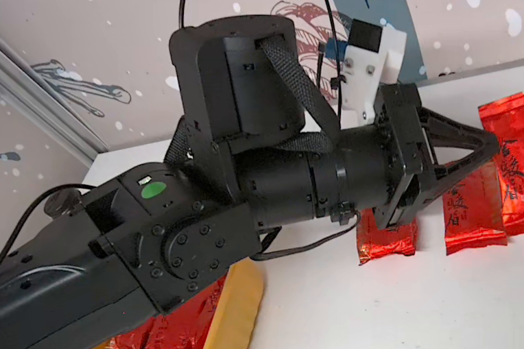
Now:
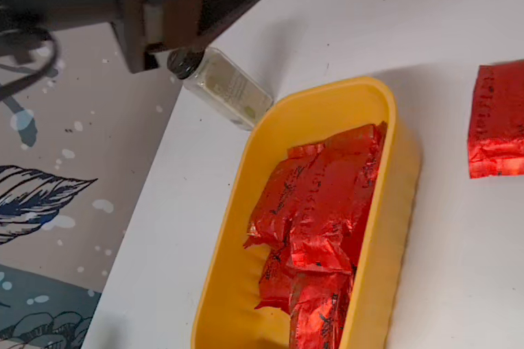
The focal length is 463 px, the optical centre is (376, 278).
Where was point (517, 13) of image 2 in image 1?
hidden
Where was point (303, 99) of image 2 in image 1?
hidden
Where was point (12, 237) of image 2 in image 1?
out of view
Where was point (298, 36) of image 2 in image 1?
hidden
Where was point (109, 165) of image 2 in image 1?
out of view
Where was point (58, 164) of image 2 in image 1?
out of view
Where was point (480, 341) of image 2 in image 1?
out of view
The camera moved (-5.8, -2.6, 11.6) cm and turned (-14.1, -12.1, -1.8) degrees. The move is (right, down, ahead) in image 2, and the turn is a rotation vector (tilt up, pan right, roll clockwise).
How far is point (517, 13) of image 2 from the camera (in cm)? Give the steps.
Same point in image 1: hidden, so can't triangulate
Depth: about 38.1 cm
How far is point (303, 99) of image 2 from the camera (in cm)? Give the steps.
Same point in image 1: hidden, so can't triangulate
Depth: about 39.7 cm
